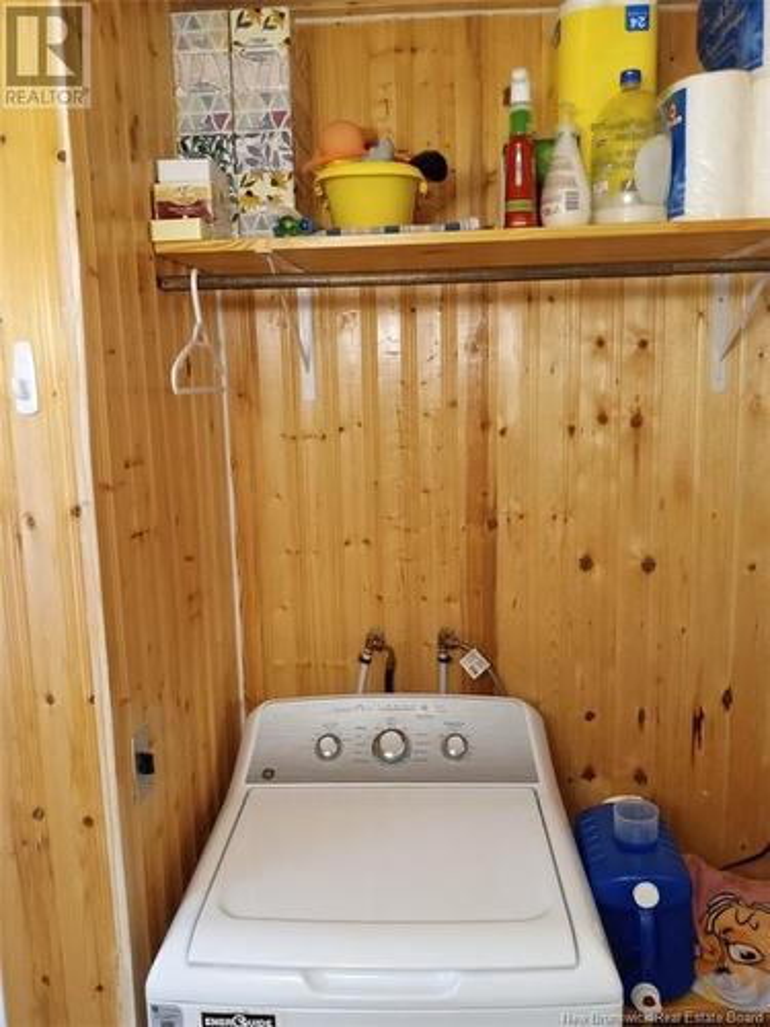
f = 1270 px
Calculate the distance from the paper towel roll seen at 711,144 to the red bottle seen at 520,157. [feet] 1.1 ft
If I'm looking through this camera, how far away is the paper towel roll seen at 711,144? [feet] 7.2 ft
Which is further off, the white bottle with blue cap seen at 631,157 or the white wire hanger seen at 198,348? the white wire hanger
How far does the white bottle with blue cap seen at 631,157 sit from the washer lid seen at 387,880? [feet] 4.4 ft
